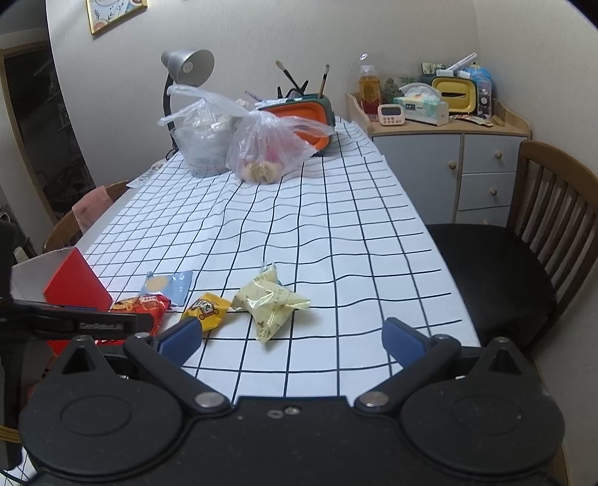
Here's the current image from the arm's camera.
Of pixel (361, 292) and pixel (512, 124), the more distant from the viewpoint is pixel (512, 124).
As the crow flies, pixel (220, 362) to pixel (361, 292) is seven inches.
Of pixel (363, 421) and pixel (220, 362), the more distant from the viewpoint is pixel (220, 362).
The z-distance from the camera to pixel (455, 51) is twenty-nine inches.
